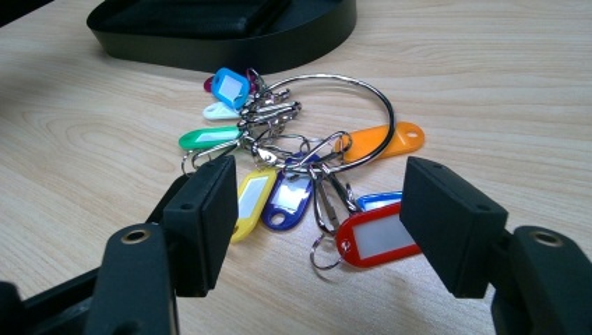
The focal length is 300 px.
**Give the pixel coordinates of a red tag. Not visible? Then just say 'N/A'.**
(376, 236)

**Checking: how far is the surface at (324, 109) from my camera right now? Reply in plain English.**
0.195 meters from the camera.

